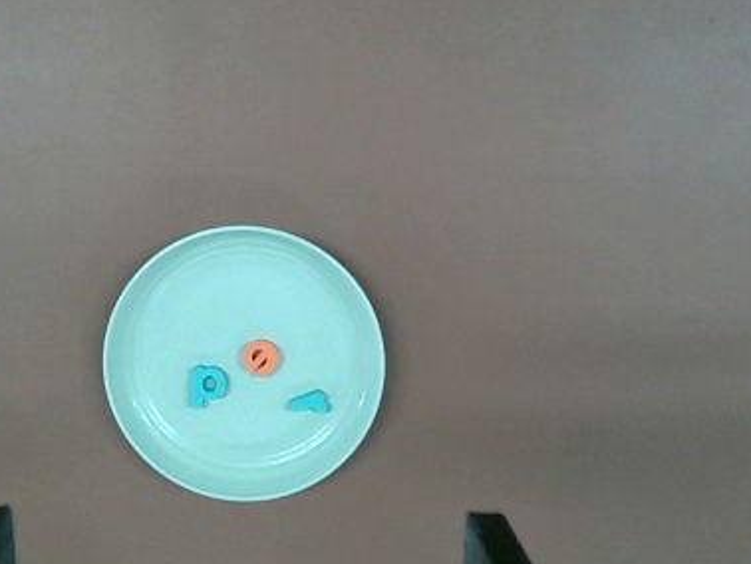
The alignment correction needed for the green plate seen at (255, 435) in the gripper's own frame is 1 inch to the left and 5 inches down.
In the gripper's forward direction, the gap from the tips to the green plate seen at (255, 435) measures 15 inches.
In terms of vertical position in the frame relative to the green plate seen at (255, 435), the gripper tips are further down.
